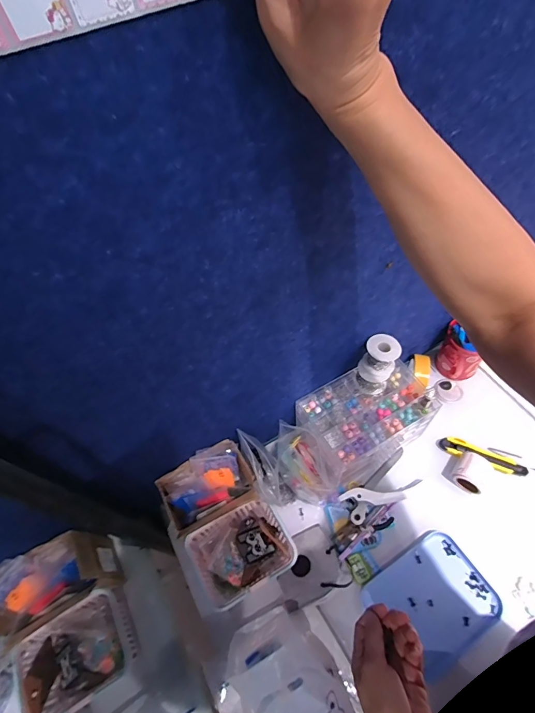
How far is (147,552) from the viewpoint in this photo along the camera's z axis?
723mm

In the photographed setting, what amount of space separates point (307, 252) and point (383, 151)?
0.501 ft

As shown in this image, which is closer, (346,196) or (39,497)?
(346,196)

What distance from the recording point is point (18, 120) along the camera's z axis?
21.4 cm

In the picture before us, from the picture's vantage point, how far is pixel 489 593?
2.061 ft

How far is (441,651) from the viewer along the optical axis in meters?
0.591

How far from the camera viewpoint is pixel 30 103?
0.692 feet

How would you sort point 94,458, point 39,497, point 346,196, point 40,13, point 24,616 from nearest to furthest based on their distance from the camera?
point 40,13 → point 346,196 → point 39,497 → point 94,458 → point 24,616

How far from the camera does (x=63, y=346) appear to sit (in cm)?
34.6

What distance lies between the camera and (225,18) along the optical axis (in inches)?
8.90

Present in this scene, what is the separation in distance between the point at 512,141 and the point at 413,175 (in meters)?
0.287

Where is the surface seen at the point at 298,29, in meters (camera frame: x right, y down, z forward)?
(0.017, -0.180, 0.213)

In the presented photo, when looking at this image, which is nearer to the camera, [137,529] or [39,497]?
[39,497]

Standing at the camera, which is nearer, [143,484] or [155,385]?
[155,385]

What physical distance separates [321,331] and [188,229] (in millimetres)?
283

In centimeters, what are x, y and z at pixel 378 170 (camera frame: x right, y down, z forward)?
(8.1, -13.7, 28.3)

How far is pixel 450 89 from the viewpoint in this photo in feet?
1.146

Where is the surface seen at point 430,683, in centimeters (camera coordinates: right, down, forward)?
(23.7, 47.7, 56.3)

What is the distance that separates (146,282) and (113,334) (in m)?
0.064

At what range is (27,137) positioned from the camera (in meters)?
0.221

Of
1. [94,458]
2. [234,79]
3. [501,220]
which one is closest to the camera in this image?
[234,79]

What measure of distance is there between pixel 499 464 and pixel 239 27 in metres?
0.804

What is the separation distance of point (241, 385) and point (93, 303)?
26.7 centimetres
